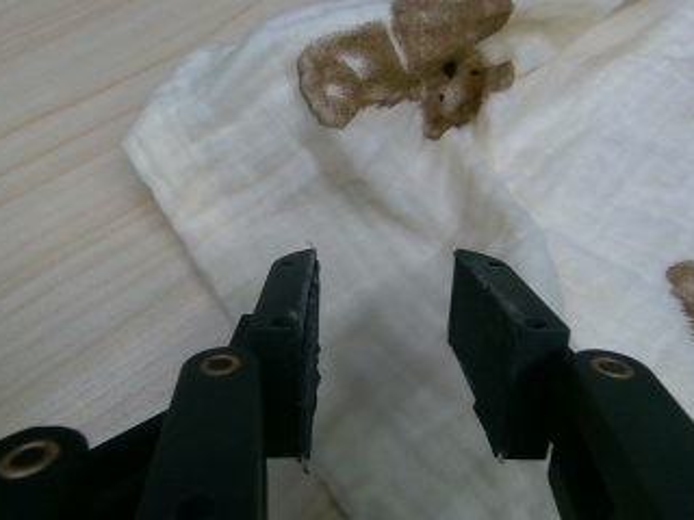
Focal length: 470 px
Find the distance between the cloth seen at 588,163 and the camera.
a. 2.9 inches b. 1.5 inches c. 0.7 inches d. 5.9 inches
d. 5.9 inches
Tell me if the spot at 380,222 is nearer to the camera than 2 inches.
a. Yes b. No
b. No
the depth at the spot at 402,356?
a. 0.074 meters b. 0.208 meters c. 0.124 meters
c. 0.124 meters
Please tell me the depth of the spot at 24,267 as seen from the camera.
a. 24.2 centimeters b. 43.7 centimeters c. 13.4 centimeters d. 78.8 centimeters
c. 13.4 centimeters
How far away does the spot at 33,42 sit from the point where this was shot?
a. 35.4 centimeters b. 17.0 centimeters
b. 17.0 centimeters
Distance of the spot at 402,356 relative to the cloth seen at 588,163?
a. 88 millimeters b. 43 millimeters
a. 88 millimeters
